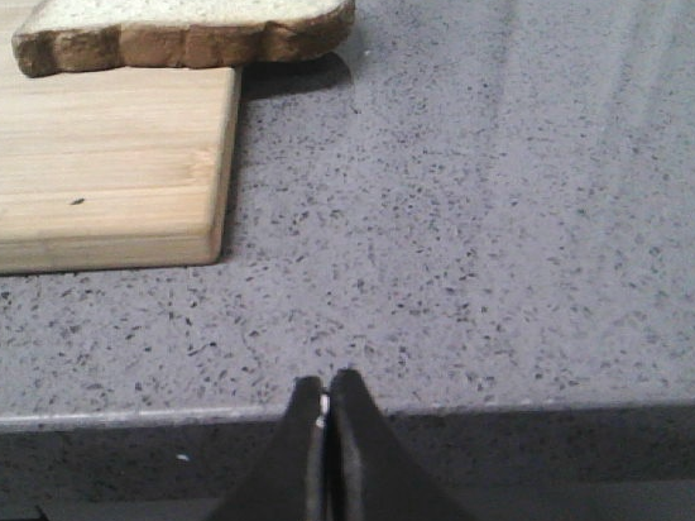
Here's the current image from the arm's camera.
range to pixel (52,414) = 15cm
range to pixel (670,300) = 18cm
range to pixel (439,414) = 15cm
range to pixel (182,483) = 16cm
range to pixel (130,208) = 19cm
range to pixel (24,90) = 25cm
